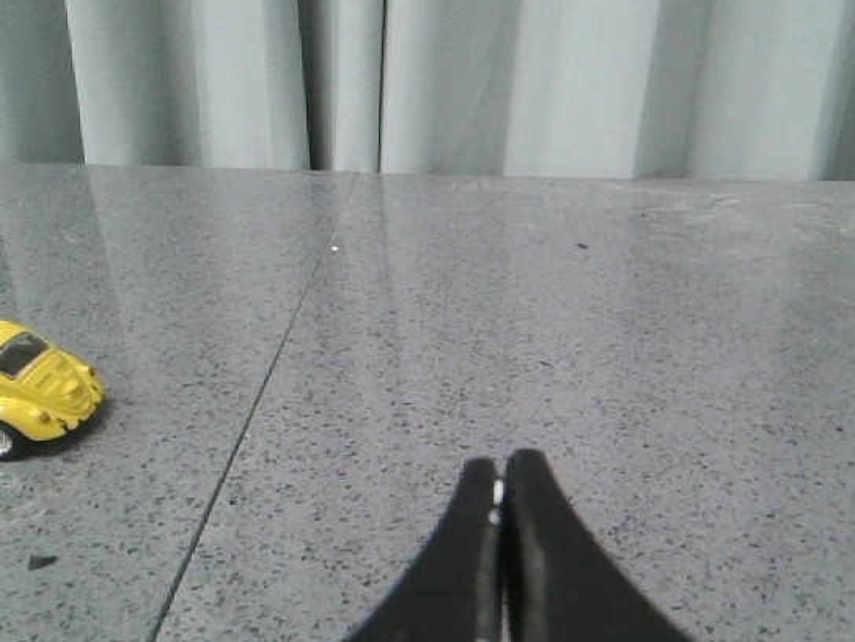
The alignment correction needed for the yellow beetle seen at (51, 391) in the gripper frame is 165 mm left and 58 mm down.
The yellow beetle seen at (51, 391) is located 233 mm from the end effector's fingertips.
